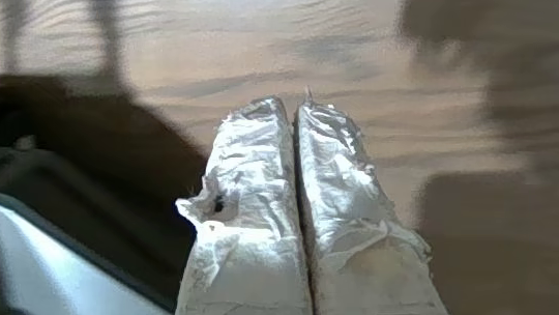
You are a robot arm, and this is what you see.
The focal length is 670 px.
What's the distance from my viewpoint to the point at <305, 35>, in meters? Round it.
0.62 meters

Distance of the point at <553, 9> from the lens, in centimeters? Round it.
59 centimeters

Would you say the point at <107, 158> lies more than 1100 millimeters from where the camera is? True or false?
false

